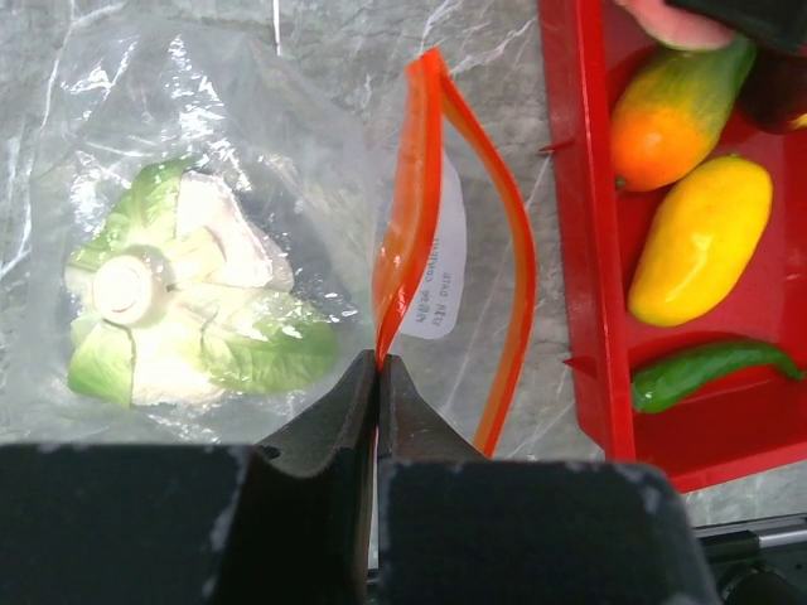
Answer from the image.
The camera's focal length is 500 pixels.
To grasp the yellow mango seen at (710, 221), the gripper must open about 2.5 inches.
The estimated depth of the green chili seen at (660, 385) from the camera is 13.2 inches.
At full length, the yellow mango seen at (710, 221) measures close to 4.4 inches.
